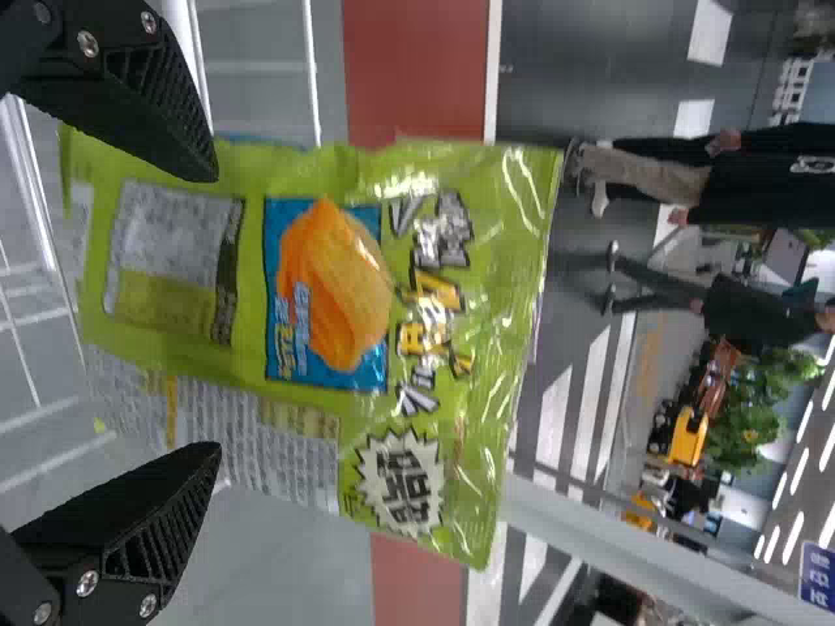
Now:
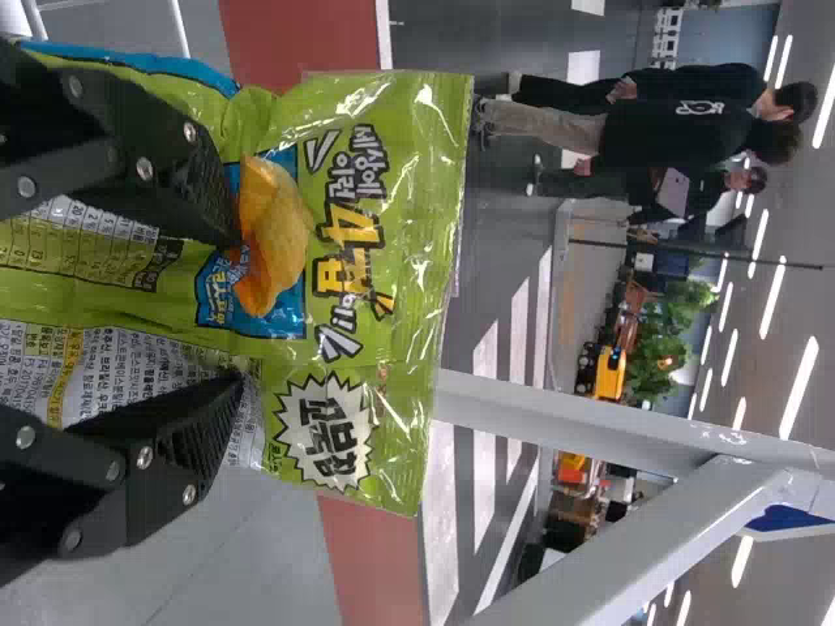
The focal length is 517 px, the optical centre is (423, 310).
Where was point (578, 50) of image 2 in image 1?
[690, 99]
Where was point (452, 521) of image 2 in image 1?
[499, 564]
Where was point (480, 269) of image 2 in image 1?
[561, 312]
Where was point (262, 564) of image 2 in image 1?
[309, 574]
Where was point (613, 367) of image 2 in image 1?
[693, 430]
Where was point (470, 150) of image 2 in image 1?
[564, 194]
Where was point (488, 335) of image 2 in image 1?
[561, 379]
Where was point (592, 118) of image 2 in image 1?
[696, 169]
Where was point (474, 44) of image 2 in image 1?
[580, 91]
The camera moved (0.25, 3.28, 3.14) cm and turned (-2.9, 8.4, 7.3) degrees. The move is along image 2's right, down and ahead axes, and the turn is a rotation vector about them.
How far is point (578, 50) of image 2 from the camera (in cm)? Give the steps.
In image 1: (690, 99)
Lens distortion: small
Without the rotation = (690, 99) rotated by (2.9, -8.4, -7.3) degrees = (576, 55)
Shift in y = 55 − 50 = 5 px, too small to triangulate
Depth ≈ 518.5 cm
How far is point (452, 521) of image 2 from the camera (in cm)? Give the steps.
In image 1: (499, 564)
Lens distortion: small
Without the rotation = (499, 564) rotated by (2.9, -8.4, -7.3) degrees = (451, 522)
Shift in x = 451 − 452 = -1 px, too small to triangulate
Depth ≈ 417.3 cm
